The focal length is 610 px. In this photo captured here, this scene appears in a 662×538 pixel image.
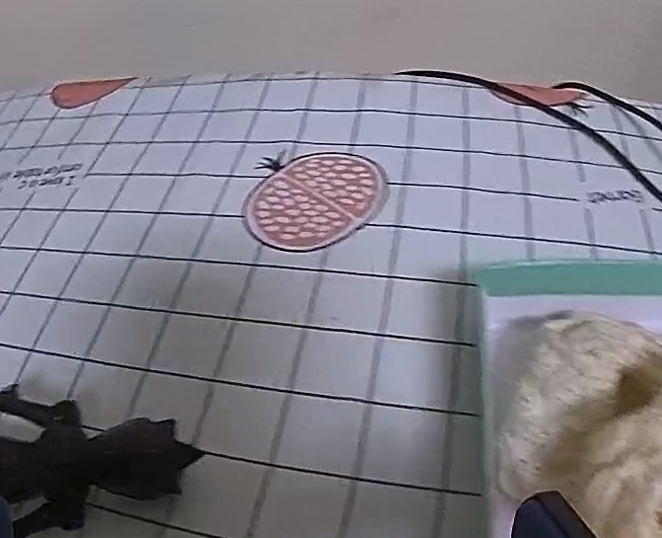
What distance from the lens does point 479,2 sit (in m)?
0.38

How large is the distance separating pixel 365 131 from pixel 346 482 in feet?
0.64

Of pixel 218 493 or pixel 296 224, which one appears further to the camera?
pixel 296 224

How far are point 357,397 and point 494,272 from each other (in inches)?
2.61

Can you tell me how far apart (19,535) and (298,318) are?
5.43 inches

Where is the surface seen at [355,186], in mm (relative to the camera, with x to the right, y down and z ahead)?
(12, -40, 294)

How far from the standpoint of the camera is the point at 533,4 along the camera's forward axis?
1.207 feet

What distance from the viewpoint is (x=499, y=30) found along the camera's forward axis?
0.39 m

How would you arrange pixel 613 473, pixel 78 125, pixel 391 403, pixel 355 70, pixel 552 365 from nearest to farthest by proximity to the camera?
pixel 613 473
pixel 552 365
pixel 391 403
pixel 78 125
pixel 355 70

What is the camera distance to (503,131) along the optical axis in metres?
0.31

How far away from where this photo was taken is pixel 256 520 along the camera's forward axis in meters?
0.19

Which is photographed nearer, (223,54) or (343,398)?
(343,398)

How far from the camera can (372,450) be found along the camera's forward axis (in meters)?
0.20

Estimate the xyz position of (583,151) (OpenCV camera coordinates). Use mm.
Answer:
(134, -63, 298)

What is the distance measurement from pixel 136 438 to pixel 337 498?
70mm

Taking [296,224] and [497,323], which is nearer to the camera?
[497,323]

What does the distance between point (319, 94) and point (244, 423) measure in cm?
21.2

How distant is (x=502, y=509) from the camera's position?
17.6 centimetres

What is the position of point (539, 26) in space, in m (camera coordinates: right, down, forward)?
(0.146, -0.167, 0.377)

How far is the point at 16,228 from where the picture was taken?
303 mm

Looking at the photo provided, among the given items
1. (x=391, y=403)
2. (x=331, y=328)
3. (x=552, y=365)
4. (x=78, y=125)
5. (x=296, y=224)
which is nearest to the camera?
(x=552, y=365)

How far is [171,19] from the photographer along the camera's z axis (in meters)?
0.43

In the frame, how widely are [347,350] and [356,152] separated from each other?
0.12m
